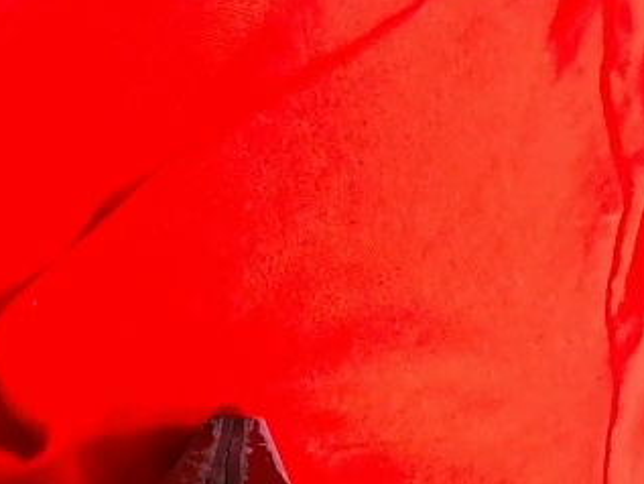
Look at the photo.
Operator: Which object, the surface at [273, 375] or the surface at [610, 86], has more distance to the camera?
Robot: The surface at [610, 86] is farther.
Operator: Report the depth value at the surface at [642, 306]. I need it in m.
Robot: Depth: 0.237 m.
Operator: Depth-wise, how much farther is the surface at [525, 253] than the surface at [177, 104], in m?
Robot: 0.054 m, approximately.
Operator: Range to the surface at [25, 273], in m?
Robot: 0.131 m, roughly.
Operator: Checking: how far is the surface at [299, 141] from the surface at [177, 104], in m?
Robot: About 0.025 m apart.
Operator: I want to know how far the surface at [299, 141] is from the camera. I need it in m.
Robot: Close to 0.157 m.
